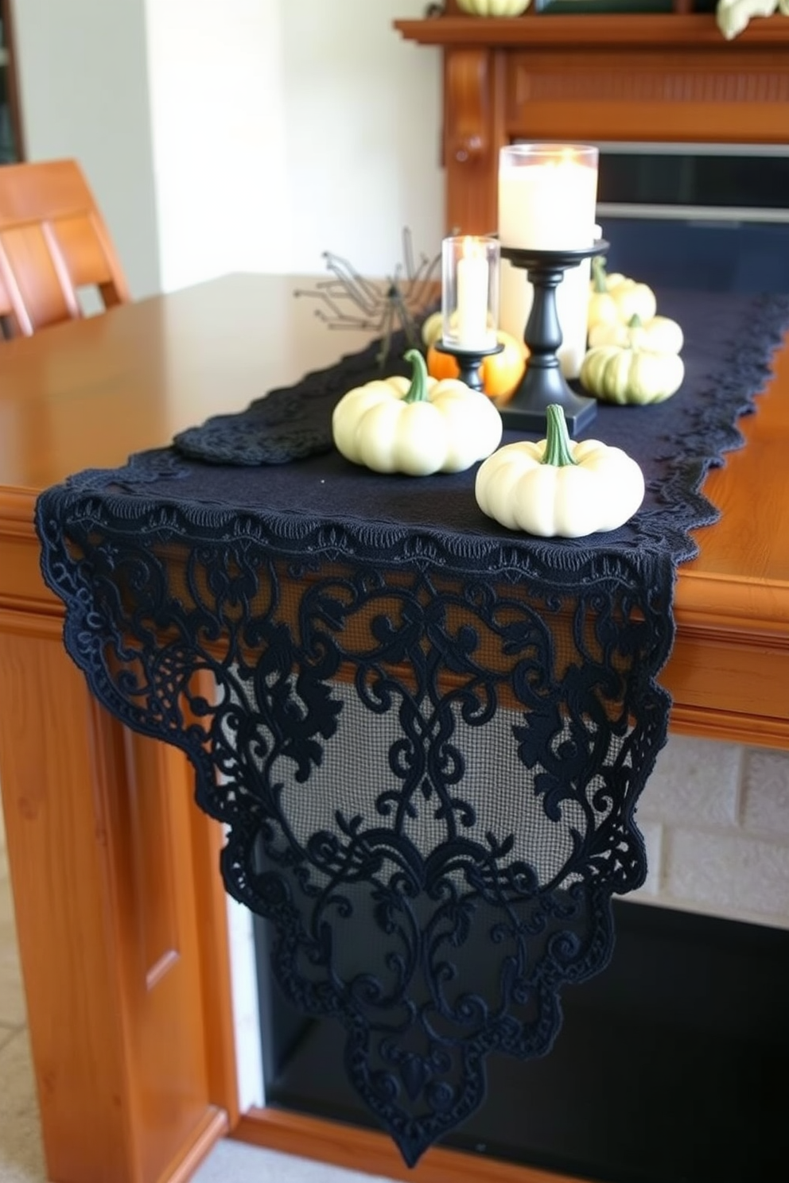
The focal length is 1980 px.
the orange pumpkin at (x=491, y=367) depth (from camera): 153.2 centimetres.
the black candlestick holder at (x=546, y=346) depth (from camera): 147.7 centimetres.
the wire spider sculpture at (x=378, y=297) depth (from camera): 210.4 centimetres.
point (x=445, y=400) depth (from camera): 138.3 centimetres.
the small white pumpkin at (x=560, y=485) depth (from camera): 123.2 centimetres.
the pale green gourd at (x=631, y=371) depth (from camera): 152.6 centimetres.
